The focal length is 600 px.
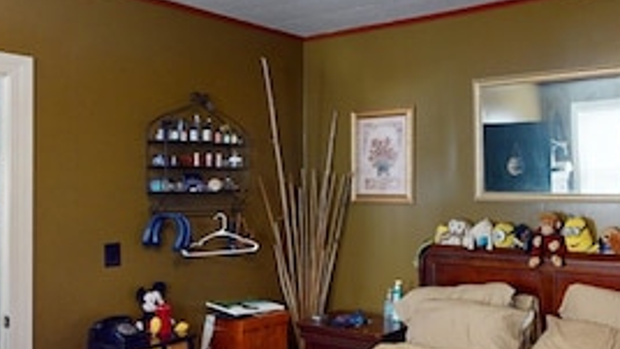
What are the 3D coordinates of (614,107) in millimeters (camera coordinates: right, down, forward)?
(1632, -364, 2942)

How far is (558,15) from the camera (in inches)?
126

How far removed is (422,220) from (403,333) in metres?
0.81

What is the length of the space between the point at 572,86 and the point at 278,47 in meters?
2.17

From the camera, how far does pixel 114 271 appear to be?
365 centimetres

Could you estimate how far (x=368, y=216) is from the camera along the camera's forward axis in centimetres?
419

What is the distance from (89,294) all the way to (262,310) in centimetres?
95

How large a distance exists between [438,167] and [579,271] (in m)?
1.19

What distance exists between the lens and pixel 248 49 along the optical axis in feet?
14.1

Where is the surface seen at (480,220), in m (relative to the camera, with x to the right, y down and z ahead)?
(1.06, 0.29, 3.55)

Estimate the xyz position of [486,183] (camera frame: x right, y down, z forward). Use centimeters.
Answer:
(109, 6, 352)

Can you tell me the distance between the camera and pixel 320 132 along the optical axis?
4508 millimetres

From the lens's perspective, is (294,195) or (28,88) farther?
(294,195)

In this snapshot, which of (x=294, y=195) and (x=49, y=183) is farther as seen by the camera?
(x=294, y=195)

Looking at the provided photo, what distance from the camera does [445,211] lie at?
376cm

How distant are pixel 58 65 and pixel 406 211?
212 cm

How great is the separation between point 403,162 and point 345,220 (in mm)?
643

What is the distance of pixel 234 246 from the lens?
4.16 metres

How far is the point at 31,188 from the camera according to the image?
3369 mm

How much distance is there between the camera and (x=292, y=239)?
4318 mm
